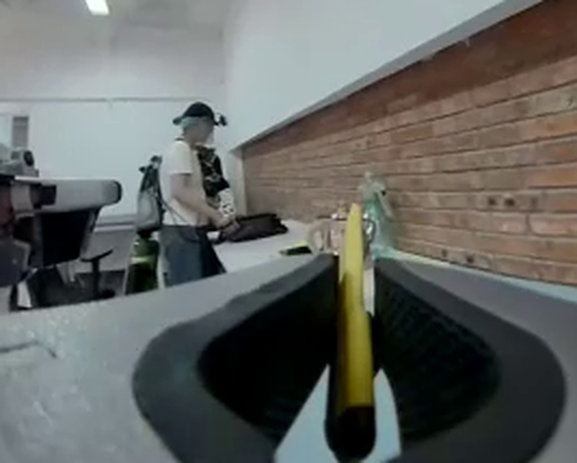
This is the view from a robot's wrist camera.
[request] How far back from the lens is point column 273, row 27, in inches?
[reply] Estimated at 72 inches.
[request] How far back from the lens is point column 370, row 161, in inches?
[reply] Estimated at 51 inches.
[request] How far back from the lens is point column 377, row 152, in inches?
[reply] Estimated at 49 inches.
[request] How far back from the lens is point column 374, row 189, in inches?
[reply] Estimated at 45 inches.
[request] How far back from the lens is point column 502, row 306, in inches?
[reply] Estimated at 3 inches.
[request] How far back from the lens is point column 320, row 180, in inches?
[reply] Estimated at 71 inches.
